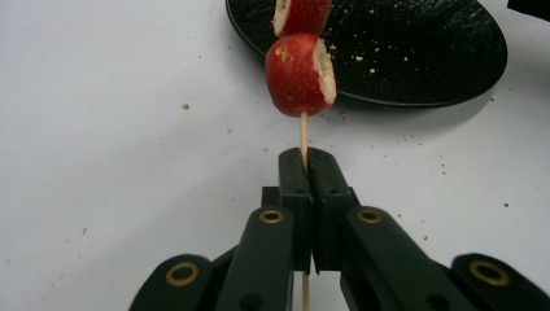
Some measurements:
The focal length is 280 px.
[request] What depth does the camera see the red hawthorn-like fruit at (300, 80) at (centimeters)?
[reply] The depth is 8.2 centimeters.
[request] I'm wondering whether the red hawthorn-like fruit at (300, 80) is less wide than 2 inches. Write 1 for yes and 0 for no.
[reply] 1
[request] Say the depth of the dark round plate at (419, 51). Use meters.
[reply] I'd estimate 0.207 meters.
